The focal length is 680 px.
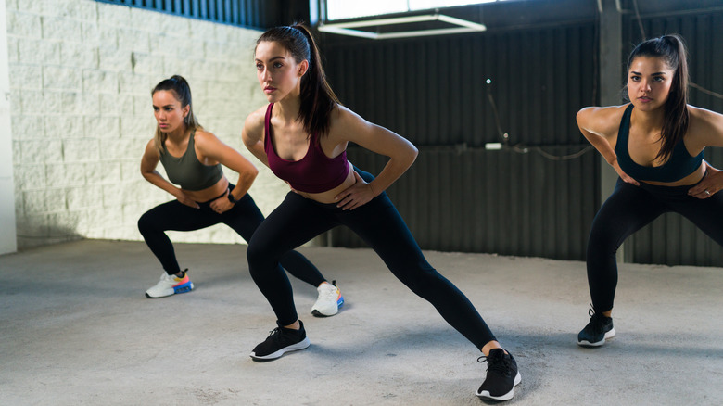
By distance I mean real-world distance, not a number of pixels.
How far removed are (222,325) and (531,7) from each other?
13.1 ft

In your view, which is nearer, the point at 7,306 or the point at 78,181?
the point at 7,306

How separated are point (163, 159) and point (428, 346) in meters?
1.89

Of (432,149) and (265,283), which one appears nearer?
(265,283)

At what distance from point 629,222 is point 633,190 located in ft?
0.50

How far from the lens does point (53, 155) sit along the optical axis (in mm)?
6328

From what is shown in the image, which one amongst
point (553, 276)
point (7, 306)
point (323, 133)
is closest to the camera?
point (323, 133)

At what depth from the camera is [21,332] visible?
138 inches

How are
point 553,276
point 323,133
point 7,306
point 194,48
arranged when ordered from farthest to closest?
1. point 194,48
2. point 553,276
3. point 7,306
4. point 323,133

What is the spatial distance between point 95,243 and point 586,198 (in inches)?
177

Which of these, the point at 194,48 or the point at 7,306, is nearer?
the point at 7,306

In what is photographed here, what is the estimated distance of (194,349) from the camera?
10.3ft

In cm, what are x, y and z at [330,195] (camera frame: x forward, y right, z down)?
(271, -12, -3)

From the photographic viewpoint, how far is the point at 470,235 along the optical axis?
6379mm

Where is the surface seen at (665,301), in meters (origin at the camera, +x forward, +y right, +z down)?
(4.04, 1.79, 0.58)

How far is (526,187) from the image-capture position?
20.2 feet

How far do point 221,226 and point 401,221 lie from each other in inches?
204

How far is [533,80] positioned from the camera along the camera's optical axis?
6.05m

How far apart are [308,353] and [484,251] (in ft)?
11.7

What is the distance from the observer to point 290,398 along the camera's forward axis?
2.52 metres

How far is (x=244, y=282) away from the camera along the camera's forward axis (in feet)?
15.4

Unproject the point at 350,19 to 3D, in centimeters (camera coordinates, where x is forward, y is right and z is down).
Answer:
(556, -9, -149)

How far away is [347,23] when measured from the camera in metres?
5.39
